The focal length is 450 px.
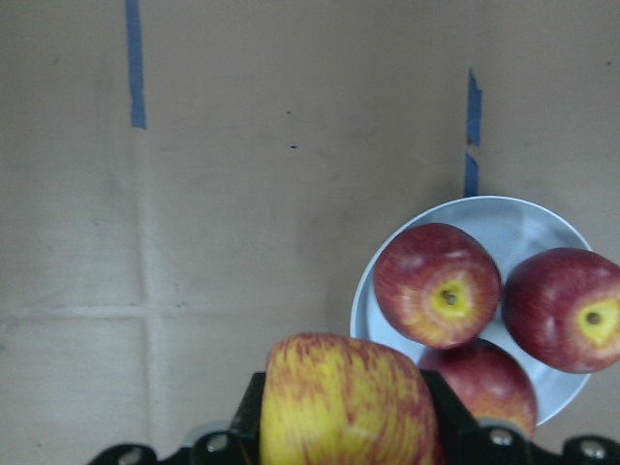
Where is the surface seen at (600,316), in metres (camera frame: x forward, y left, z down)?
(0.266, -0.169, 0.052)

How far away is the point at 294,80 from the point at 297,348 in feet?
0.734

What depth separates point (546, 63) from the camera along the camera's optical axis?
12.22 inches

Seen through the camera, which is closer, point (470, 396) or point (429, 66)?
point (470, 396)

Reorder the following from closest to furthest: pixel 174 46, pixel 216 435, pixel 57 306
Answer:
pixel 216 435 < pixel 174 46 < pixel 57 306

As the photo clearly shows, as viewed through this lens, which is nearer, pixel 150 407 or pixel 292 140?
pixel 292 140

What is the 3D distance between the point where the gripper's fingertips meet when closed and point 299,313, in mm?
176

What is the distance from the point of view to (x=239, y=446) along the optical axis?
10.8 cm

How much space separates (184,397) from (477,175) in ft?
0.899

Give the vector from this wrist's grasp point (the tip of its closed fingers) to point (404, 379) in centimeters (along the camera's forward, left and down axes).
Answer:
(-3.2, -1.4, -1.7)

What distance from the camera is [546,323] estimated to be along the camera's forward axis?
26.8 cm

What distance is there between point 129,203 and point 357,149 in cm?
16.8

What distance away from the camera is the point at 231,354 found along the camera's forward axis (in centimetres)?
33.8

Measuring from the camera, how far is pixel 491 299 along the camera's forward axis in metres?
0.265

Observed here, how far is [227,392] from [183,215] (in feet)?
0.457

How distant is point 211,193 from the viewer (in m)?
0.320

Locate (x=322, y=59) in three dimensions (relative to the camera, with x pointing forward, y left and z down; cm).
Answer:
(30.8, -0.4, -11.7)

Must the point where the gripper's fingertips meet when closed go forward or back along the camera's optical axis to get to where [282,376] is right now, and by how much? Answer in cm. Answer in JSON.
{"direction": "back", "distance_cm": 3.4}

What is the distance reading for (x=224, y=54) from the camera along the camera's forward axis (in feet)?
1.006

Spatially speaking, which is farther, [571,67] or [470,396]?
[571,67]

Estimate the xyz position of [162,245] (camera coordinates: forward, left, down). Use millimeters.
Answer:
(325, 112, 12)

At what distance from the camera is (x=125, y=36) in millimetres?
304

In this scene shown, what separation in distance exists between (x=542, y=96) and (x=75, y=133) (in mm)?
329

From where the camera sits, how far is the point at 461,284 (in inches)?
10.26

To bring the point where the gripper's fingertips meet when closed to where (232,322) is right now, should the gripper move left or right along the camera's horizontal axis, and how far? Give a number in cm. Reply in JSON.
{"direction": "left", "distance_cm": 7.3}

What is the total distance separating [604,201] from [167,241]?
0.320 meters

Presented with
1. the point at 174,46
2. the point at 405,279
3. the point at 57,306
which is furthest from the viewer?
the point at 57,306
